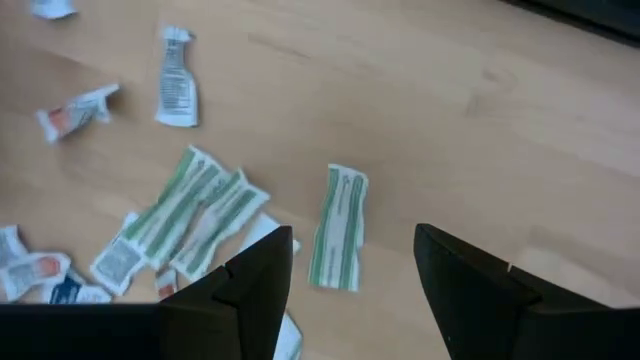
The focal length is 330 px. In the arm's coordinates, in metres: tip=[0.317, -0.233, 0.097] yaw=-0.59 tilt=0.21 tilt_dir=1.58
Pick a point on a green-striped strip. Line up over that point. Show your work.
Green-striped strip: pixel (247, 196)
Where the gripper would land: (356, 184)
Gap right in the picture ≈ -0.068 m
Gap up in the picture ≈ -0.008 m
Picture right, in the arm's axes = (cos(yaw), sin(yaw)) = (cos(-0.59), sin(-0.59)) = (0.831, -0.556)
Picture up, in the arm's axes = (-sin(yaw), cos(yaw)) = (0.556, 0.831)
Move = gap right * picture right + gap up * picture up = -0.068 * (0.831, -0.556) + (-0.008) * (0.556, 0.831) = (-0.061, 0.031) m
Goal = tip + move = (0.317, -0.233) + (-0.061, 0.031) = (0.256, -0.202) m
Length of the move = sqrt((-0.061)^2 + 0.031^2) = 0.068 m
Already lined up (within 0.02 m)? 0.068 >= 0.02, so no
